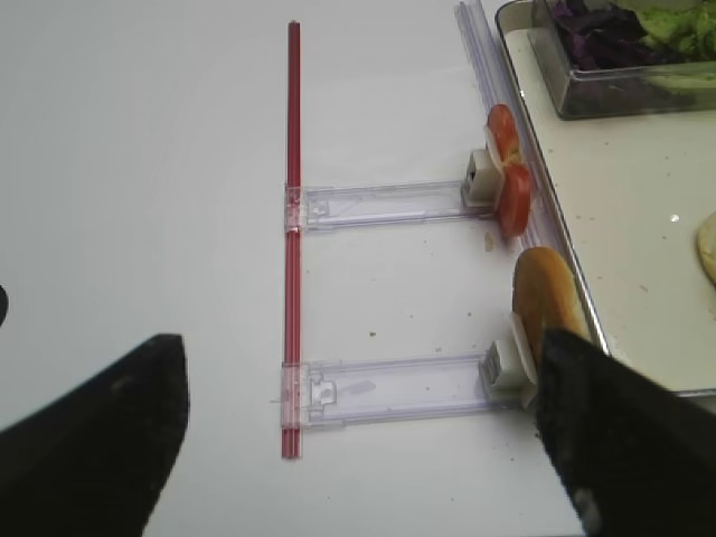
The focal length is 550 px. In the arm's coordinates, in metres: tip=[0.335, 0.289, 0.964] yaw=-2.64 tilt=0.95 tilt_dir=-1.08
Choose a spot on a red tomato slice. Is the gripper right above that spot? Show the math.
Red tomato slice: at (512, 209)
Where the gripper would land: (358, 507)
Gap right in the image ≈ 0.100 m
Gap up in the image ≈ 0.163 m
Image right, in the arm's axes = (cos(yaw), sin(yaw)) = (cos(-2.64), sin(-2.64)) = (-0.877, -0.481)
Image up, in the arm's axes = (-sin(yaw), cos(yaw)) = (0.481, -0.877)
Move = gap right * image right + gap up * image up = 0.100 * (-0.877, -0.481) + 0.163 * (0.481, -0.877) = (-0.009, -0.191) m
New position = tip + move = (0.335, 0.289) + (-0.009, -0.191) = (0.326, 0.098) m
Distance to move = sqrt((-0.009)^2 + (-0.191)^2) = 0.191 m
Lined up (within 0.02 m)? 0.191 >= 0.02, so no
